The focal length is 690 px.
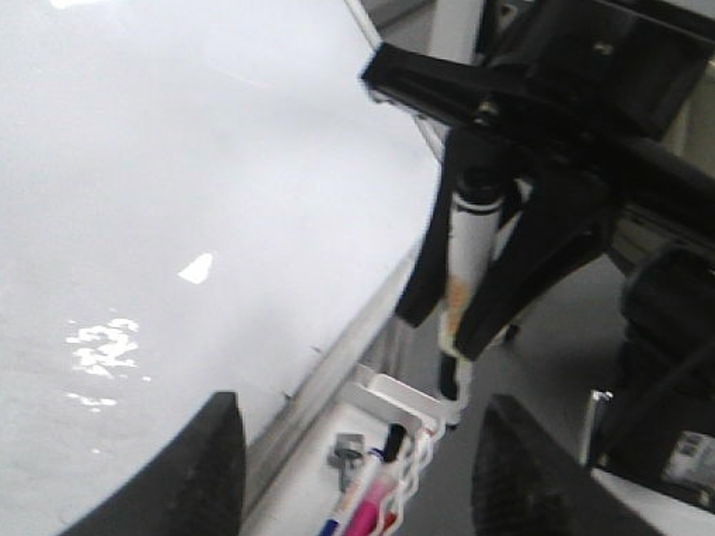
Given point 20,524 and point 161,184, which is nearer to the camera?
point 20,524

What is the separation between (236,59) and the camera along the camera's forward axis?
17.30 inches

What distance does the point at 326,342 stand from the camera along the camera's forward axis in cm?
42.5

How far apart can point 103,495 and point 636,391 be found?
358 mm

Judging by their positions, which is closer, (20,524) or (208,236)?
(20,524)

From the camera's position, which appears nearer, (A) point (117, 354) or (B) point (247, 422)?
(A) point (117, 354)

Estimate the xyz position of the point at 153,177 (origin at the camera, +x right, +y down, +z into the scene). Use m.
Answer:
(-0.104, -0.046, 0.355)

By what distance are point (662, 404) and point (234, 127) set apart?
33.6 cm

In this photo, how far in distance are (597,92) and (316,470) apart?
0.42 meters

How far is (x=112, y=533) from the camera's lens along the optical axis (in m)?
0.07

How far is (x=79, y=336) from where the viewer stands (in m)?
0.30

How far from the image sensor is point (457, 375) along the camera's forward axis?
26.0 cm

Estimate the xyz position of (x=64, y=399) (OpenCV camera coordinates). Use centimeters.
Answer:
(-11.8, 5.3, 28.5)

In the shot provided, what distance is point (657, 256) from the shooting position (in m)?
0.46

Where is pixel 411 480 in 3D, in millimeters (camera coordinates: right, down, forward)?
(44, 175, 583)

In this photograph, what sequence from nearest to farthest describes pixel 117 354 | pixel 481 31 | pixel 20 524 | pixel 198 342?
pixel 20 524, pixel 117 354, pixel 198 342, pixel 481 31

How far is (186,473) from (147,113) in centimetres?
31.2

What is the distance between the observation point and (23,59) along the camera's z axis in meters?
0.31

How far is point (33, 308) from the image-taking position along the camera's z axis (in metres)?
0.29

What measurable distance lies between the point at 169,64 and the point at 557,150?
9.72 inches

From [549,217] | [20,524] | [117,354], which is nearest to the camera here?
[549,217]

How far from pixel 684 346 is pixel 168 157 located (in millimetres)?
338

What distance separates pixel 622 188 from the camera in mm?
226
